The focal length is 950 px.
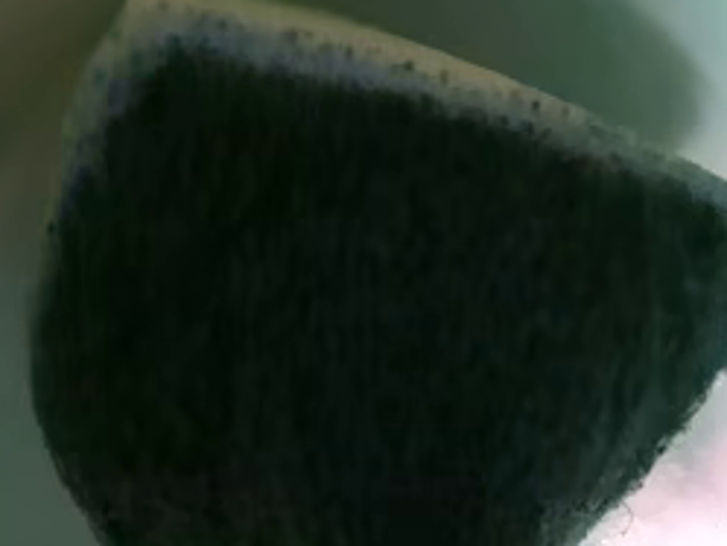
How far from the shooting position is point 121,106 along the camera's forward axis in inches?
3.71

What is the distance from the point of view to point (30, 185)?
0.10 metres

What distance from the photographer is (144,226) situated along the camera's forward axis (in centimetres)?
9.4

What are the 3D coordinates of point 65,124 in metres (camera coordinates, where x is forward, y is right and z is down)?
(0.097, -0.029, -0.014)

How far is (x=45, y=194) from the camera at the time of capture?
9.8cm

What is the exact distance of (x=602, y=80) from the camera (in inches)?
4.06

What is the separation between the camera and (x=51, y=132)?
9.7cm

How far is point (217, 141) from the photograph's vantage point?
0.306ft

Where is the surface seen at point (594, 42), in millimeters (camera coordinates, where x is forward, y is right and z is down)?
(103, 24, -24)

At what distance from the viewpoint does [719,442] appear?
106 millimetres

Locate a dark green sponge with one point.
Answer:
[389, 372]
